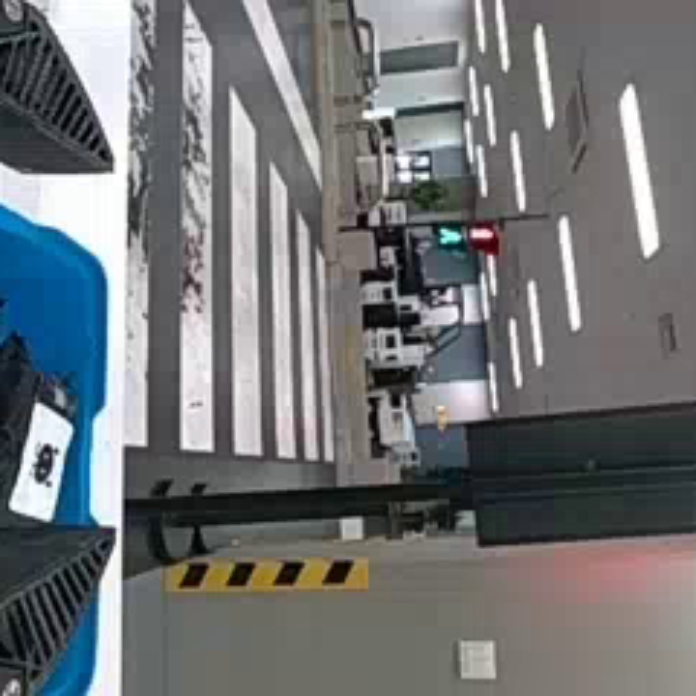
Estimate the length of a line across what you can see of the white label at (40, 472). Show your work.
Actual size ≈ 6.5 cm
Edges: (30, 514), (56, 413)
Size in pixels = √((56 − 30)² + (514 − 413)²) = 104 px
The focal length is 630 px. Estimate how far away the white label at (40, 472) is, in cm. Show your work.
Distance = focal length × actual size / size in pixels = 630 × 6.5 / 104 = 39.4 cm
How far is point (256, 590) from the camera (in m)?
2.394
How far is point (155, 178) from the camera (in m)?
2.639
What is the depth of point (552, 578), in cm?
224.8
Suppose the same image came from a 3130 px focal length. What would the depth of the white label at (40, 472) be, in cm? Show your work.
Distance = focal length × actual size / size in pixels = 3130 × 6.5 / 104 = 195.6 cm
